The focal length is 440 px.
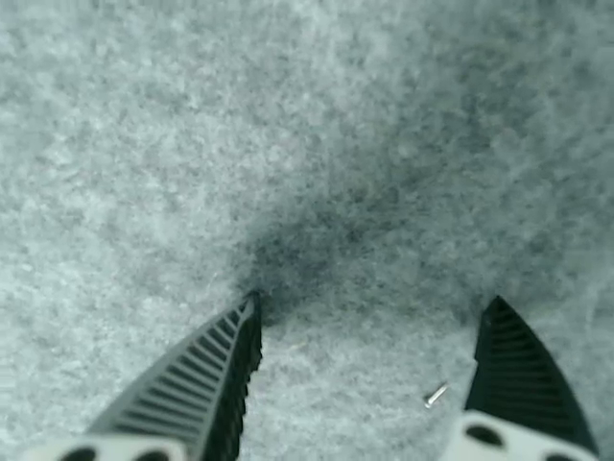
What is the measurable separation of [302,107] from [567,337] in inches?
3.65

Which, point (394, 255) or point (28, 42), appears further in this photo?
point (394, 255)

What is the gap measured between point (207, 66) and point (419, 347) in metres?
0.085

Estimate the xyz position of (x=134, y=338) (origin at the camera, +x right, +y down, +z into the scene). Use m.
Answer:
(-0.041, 0.028, 0.109)

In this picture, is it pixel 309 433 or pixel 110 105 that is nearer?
pixel 110 105

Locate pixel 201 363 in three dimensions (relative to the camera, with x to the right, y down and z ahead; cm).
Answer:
(-1.9, 2.7, 8.8)

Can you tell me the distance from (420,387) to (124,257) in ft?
0.280

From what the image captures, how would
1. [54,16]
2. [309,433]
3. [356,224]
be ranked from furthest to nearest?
1. [309,433]
2. [356,224]
3. [54,16]

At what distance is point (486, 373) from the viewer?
0.087m

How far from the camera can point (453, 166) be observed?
0.300 feet

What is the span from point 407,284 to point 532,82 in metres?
0.050

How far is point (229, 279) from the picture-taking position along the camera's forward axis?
0.103 m

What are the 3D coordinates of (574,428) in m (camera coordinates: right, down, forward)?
(0.046, 0.033, 0.072)

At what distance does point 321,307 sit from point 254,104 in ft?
0.168

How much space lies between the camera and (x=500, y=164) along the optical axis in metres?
0.092

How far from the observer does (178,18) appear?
0.253ft

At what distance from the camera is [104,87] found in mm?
82

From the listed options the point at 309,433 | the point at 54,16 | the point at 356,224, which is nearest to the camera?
the point at 54,16

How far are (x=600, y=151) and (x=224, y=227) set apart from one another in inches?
3.18

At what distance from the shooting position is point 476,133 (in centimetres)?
8.8

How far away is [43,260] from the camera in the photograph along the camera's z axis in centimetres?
9.9

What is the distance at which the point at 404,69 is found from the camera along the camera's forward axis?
82 mm

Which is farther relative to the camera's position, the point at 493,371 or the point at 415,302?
the point at 415,302
